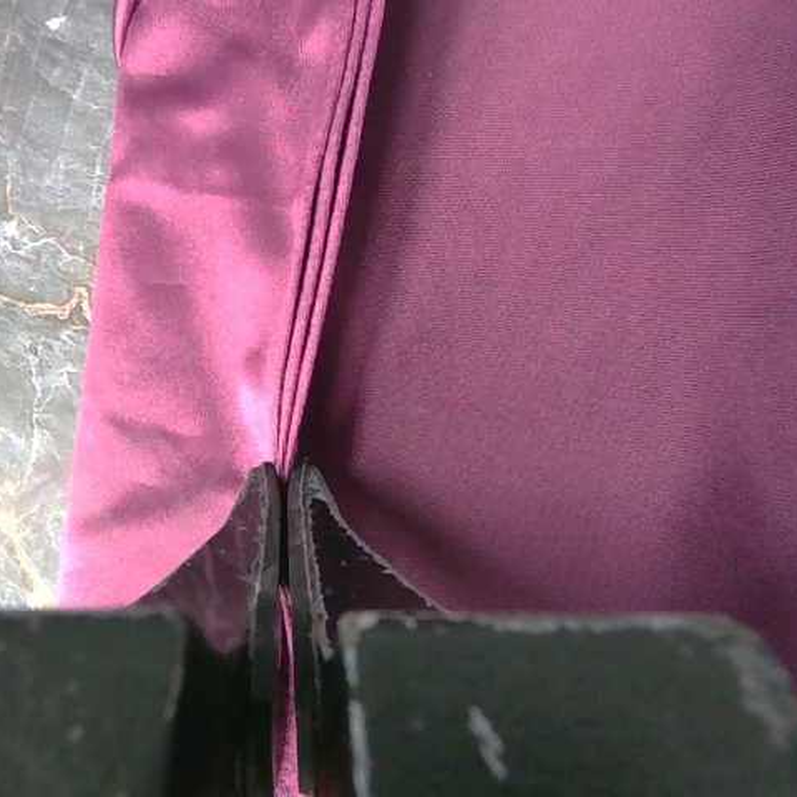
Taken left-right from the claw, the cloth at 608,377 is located 6.0 cm to the right.
